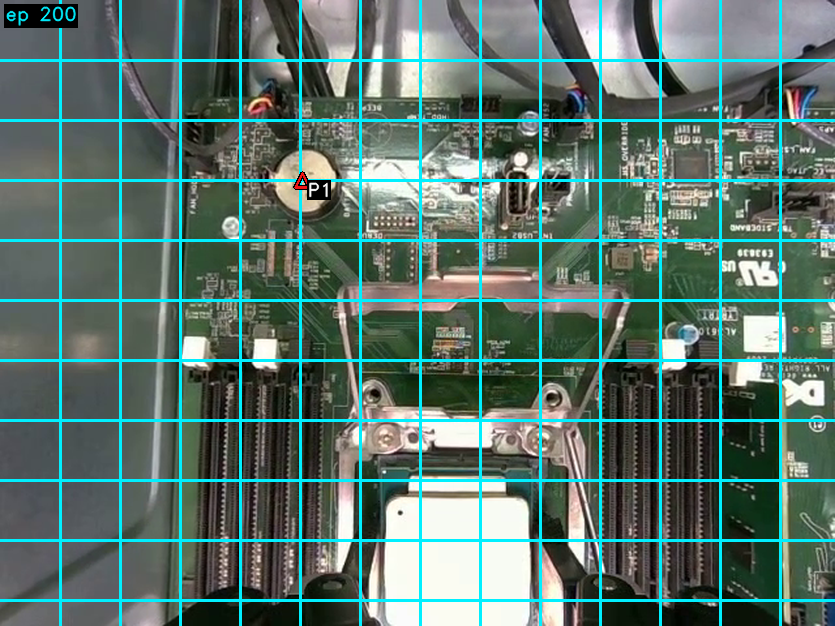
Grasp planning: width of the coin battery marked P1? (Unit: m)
0.022 m

